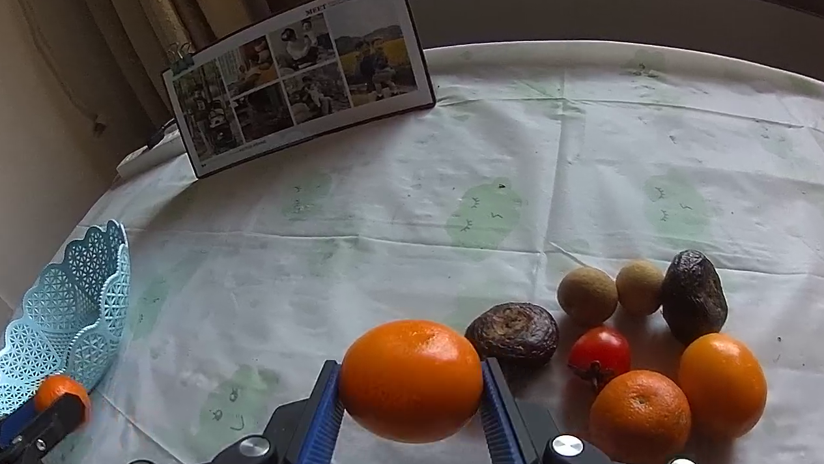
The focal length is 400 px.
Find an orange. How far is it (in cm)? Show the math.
Pixel: (412, 380)
Opposite edges: (340, 380), (482, 380)
Apparent size = 482 − 340 = 142 px
Real size ≈ 3.9 cm
Distance from the camera = focal length × real size / apparent size = 400 × 3.9 / 142 = 11.0 cm
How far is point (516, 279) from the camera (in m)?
0.207
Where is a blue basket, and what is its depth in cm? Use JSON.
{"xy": [79, 339], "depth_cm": 19.4}
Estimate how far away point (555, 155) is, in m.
0.270
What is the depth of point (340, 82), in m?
0.371
